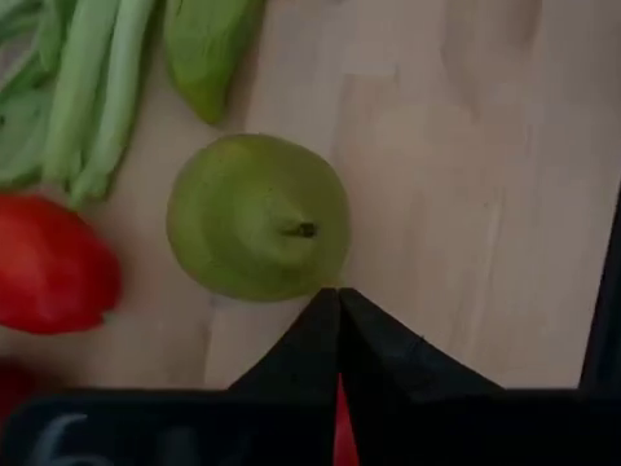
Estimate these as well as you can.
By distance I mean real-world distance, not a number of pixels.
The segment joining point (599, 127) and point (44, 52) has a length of 28 centimetres.
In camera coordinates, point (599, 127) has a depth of 22 centimetres.
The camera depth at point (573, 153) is 22 centimetres.
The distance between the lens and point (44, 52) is 20 centimetres.
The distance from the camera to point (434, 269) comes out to 23 centimetres.
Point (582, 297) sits 23 centimetres from the camera.
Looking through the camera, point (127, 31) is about 20 centimetres away.
